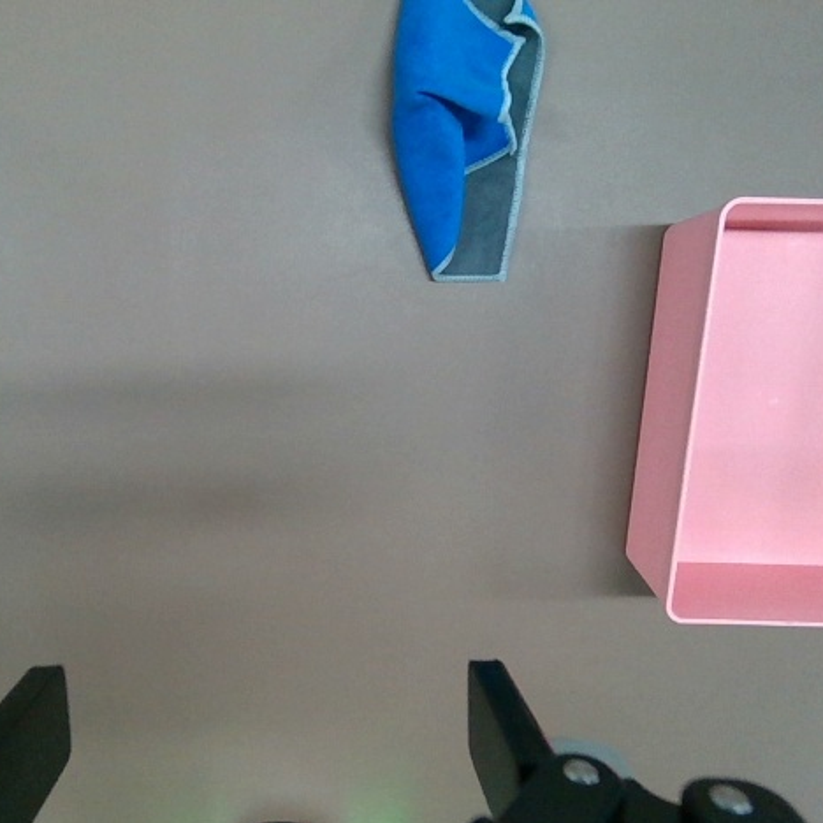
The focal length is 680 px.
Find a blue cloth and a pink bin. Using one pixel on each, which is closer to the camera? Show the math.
Blue cloth: pixel (470, 57), depth ~ 52.7 cm
Pink bin: pixel (751, 528), depth ~ 61.8 cm
Depths: 52.7 < 61.8
Closer to the camera: blue cloth
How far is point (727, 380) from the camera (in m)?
0.59
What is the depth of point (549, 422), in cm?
60.6
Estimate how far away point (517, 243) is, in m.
0.58
